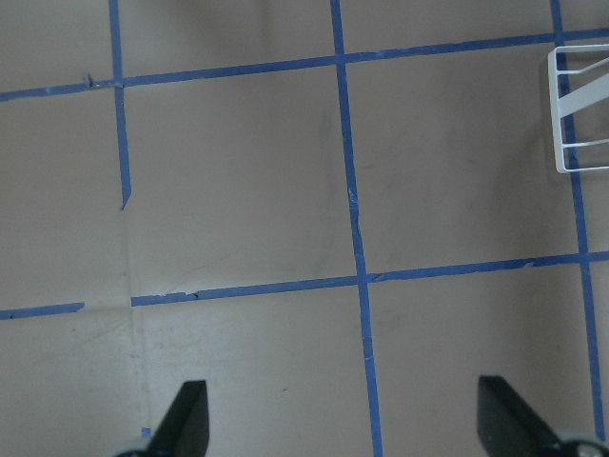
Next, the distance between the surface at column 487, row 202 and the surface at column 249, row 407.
Roughly 33.7 cm.

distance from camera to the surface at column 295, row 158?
Roughly 47.9 cm.

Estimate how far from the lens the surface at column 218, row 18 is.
Roughly 48.2 cm.

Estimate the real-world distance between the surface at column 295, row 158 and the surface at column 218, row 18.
Roughly 17.5 cm.

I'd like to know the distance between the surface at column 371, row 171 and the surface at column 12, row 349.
Roughly 43.7 cm.

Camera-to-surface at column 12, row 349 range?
Roughly 48.2 cm.

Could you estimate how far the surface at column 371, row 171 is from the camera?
Roughly 47.7 cm.

